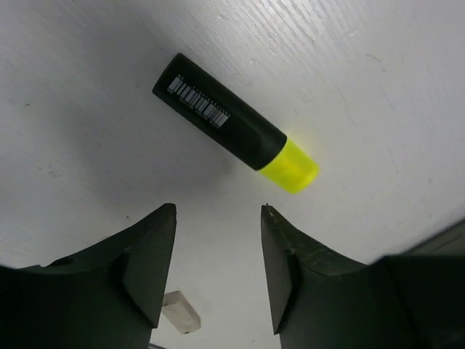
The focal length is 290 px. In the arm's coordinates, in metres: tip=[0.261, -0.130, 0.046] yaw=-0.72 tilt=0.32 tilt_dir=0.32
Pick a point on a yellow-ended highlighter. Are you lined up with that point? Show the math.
Yellow-ended highlighter: at (184, 86)
Spot straight below the gripper: (209, 169)
Offset right in the image ~ -0.011 m
Offset up in the image ~ 0.057 m
Image right, in the arm's axes = (cos(yaw), sin(yaw)) = (cos(-0.72), sin(-0.72)) = (0.752, -0.659)
Image up, in the arm's axes = (-sin(yaw), cos(yaw)) = (0.659, 0.752)
Move = offset right * image right + offset up * image up = -0.011 * (0.752, -0.659) + 0.057 * (0.659, 0.752) = (0.029, 0.050) m
New position = tip + move = (0.261, -0.130) + (0.029, 0.050) = (0.290, -0.080) m
Distance to move = sqrt(0.029**2 + 0.050**2) = 0.058 m
Lined up (within 0.02 m)? 0.058 >= 0.02, so no
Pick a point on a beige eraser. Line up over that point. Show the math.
Beige eraser: at (176, 308)
Spot straight below the gripper: (209, 169)
Offset right in the image ~ -0.035 m
Offset up in the image ~ -0.140 m
Image right, in the arm's axes = (cos(yaw), sin(yaw)) = (cos(-0.72), sin(-0.72)) = (0.752, -0.659)
Image up, in the arm's axes = (-sin(yaw), cos(yaw)) = (0.659, 0.752)
Move = offset right * image right + offset up * image up = -0.035 * (0.752, -0.659) + (-0.140) * (0.659, 0.752) = (-0.119, -0.082) m
New position = tip + move = (0.261, -0.130) + (-0.119, -0.082) = (0.142, -0.212) m
Distance to move = sqrt((-0.119)**2 + (-0.082)**2) = 0.145 m
Lined up to begin with (within 0.02 m)? 0.145 >= 0.02, so no
